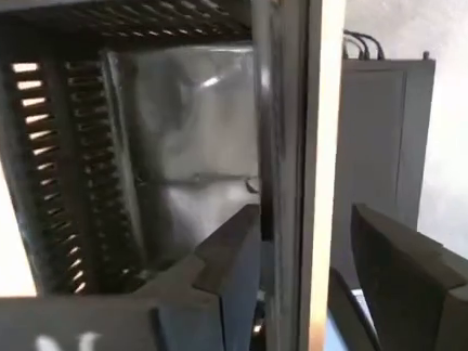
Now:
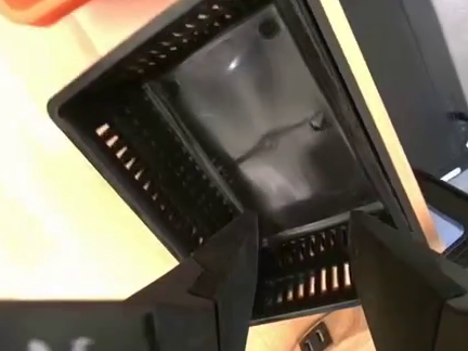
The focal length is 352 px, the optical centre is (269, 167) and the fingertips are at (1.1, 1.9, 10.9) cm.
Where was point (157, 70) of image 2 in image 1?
[127, 44]
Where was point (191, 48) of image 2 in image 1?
[172, 41]
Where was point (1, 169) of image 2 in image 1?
out of view
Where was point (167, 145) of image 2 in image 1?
[91, 122]
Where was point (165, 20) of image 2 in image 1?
out of view
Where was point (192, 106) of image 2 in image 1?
[141, 99]
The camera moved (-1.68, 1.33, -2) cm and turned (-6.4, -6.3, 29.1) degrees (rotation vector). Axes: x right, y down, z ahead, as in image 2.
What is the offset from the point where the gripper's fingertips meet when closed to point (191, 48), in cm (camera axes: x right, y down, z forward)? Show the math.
Match in image 1: (172, 41)
Lens distortion: small
With the camera's turn undone = (172, 41) rotated by (6.4, 6.3, -29.1) degrees = (150, 57)
Parallax in x = 150 - 191 = -41 px
Pixels from centre = 150 - 269 = -119 px
Depth = (focal length * move right - pixels from centre * move ahead) / parallax = (352 * (-1.68) - (-119) * (-2)) / (-41) = (-591.36 - 238) / (-41) = -829.36 / (-41) = 20.2 cm
Right of the camera = (x - centre x) * depth / focal length = (191 - 269) * 20.2 / 352 = -4.5 cm
Down from the camera = (y - centre y) * depth / focal length = (48 - 167) * 20.2 / 352 = -6.8 cm
Offset = (right, down, depth) - fingertips = (-4.5, -6.8, 20.2) - (1.1, 1.9, 10.9) = (-5.6, -8.7, 9.3) cm
Would the fingertips close on that exact spot? no
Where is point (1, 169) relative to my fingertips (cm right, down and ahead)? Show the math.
Match in image 1: out of view, so can't triangulate
Depth by eye ~ 20.4 cm
Right of the camera ~ -15.7 cm
Down from the camera ~ 0.1 cm
Offset = (right, down, depth) - fingertips = (-15.7, 0.1, 20.4) - (1.1, 1.9, 10.9) = (-16.8, -1.8, 9.5) cm
Would the fingertips close on that exact spot? no
